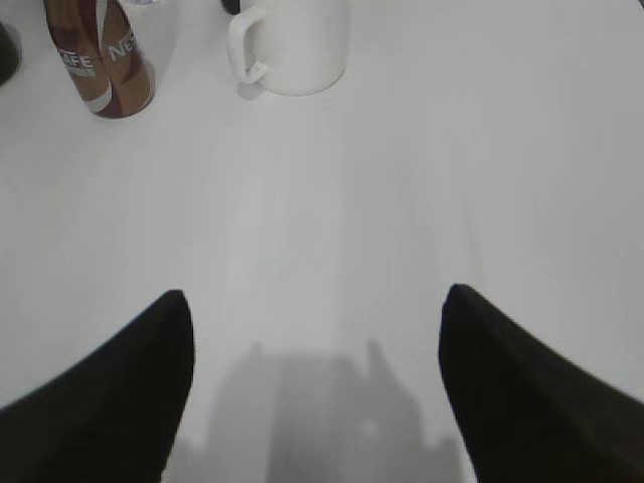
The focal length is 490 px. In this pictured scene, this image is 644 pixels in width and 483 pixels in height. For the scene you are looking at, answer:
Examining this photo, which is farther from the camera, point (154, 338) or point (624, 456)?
point (154, 338)

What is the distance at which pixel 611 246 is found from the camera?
331 millimetres

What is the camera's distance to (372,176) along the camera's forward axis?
0.366 m

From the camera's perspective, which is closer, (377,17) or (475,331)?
(475,331)

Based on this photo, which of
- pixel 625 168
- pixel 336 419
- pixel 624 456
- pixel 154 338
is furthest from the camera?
pixel 625 168

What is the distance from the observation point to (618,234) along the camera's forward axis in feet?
1.102

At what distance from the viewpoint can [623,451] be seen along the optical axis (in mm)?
63

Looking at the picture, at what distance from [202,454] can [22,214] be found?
215 mm

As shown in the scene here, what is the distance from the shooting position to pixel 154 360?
9.5 centimetres

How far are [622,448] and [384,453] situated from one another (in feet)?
0.704

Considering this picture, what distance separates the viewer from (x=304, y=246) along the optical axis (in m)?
0.331

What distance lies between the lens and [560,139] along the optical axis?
0.387 metres

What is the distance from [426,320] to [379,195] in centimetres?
9.9

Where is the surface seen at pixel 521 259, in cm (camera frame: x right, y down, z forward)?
(12.9, 2.4, 32.5)

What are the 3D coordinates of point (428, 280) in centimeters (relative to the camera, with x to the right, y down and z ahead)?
(6.6, 3.7, 31.6)

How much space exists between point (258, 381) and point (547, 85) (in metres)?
0.339

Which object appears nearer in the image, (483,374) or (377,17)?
(483,374)

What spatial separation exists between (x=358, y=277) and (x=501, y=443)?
0.229 meters

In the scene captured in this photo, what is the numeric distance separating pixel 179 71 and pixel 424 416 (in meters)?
0.347

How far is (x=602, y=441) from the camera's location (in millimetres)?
65

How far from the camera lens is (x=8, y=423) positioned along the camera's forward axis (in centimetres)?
6.9

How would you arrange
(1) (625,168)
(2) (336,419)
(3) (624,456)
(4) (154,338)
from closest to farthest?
1. (3) (624,456)
2. (4) (154,338)
3. (2) (336,419)
4. (1) (625,168)

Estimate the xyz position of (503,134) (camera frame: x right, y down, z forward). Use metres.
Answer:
(0.141, -0.070, 0.391)
